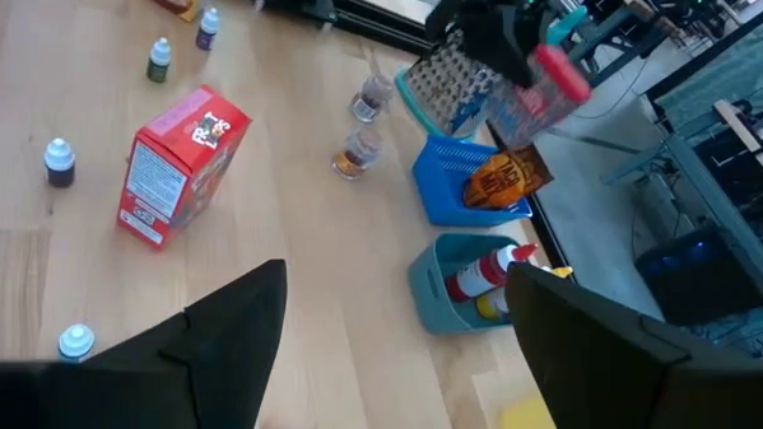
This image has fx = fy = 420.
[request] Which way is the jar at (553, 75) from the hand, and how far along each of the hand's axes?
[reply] 16.5 cm to the right, 3.7 cm up and 30.6 cm forward in the hand's frame.
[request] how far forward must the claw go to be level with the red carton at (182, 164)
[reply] Roughly 15.4 cm.
